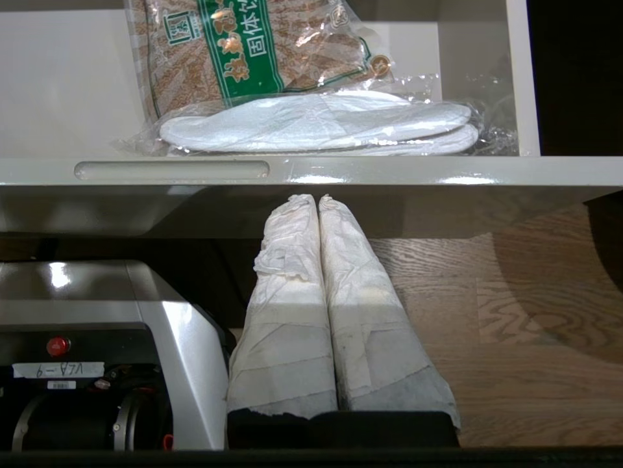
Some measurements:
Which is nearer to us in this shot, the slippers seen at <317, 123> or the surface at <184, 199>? the surface at <184, 199>
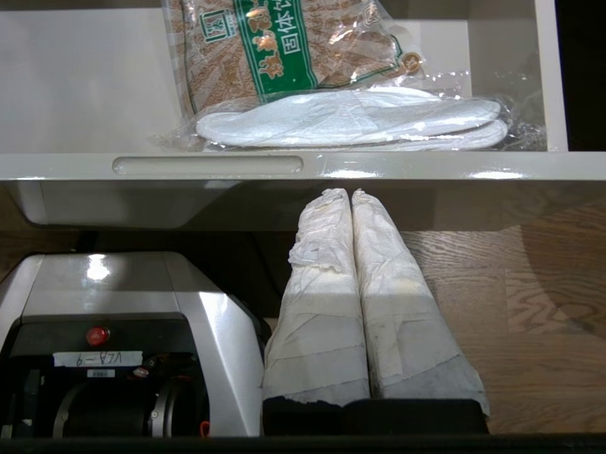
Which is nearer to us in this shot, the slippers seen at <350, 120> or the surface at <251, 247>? the slippers seen at <350, 120>
